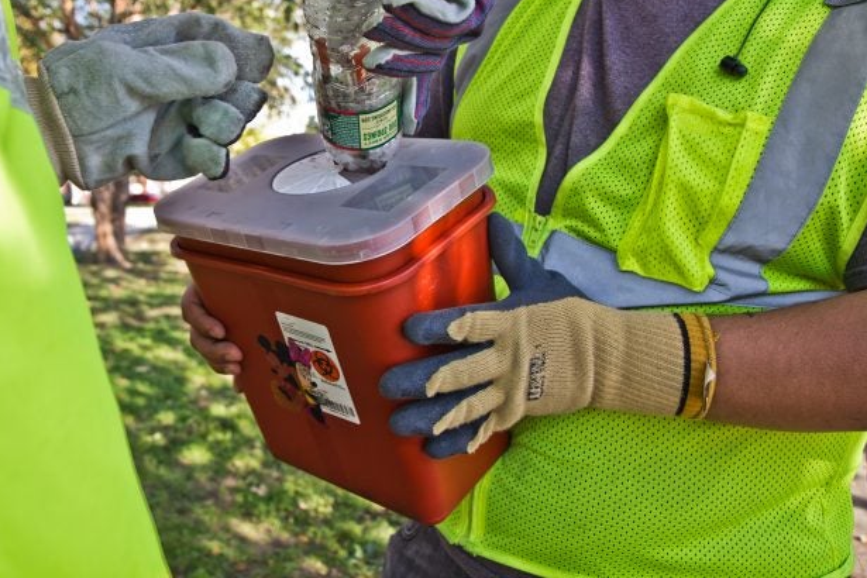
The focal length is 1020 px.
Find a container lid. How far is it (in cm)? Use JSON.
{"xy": [326, 199], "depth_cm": 76.5}
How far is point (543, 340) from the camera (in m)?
0.75
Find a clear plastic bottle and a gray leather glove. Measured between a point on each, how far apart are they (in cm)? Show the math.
Clear plastic bottle: pixel (343, 51), depth ~ 79.1 cm
Gray leather glove: pixel (148, 97), depth ~ 66.7 cm
Gap across the image ~ 13.9 cm
Depth gap = 79.1 - 66.7 = 12.4 cm
Straight-line distance = sqrt(gap across the image**2 + depth gap**2) = sqrt(13.9**2 + 12.4**2) = 18.6 cm
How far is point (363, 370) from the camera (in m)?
0.74
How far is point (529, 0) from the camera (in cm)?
94.3
